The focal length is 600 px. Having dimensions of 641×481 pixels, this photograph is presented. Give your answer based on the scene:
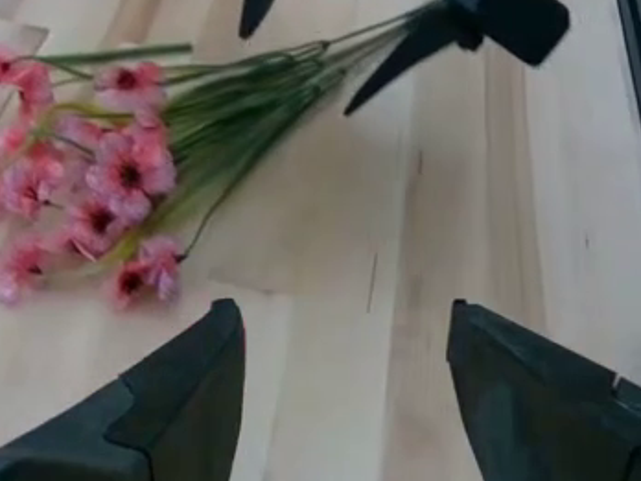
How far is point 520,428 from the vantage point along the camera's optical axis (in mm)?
82

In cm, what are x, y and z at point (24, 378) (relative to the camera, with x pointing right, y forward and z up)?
(-12.5, 24.8, -5.8)

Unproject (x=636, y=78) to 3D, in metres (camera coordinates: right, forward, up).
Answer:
(0.205, 0.391, 0.106)

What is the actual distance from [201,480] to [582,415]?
0.152 feet

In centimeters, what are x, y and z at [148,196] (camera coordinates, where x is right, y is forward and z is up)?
(-7.8, 26.8, 2.0)

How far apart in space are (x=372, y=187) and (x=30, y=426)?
7.75 inches

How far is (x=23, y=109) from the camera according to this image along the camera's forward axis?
0.293 meters

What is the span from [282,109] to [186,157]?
63mm

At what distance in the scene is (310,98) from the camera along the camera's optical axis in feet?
1.127

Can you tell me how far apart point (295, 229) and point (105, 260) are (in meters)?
0.092

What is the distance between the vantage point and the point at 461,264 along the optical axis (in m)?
0.303

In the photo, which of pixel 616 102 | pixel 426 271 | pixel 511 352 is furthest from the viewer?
pixel 616 102

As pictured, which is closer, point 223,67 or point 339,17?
point 223,67

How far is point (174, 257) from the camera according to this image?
0.891 feet

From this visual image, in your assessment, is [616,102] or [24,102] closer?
[24,102]

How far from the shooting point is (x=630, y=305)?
0.998ft

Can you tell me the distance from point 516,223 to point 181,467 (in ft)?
0.923

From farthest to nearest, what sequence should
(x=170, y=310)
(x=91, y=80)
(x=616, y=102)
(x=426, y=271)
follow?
(x=616, y=102) > (x=91, y=80) > (x=426, y=271) > (x=170, y=310)

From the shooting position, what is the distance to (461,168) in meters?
0.334

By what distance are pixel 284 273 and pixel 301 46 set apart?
155 mm

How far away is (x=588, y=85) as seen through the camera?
0.381m

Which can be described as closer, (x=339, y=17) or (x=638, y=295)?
(x=638, y=295)

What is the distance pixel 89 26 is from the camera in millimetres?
353
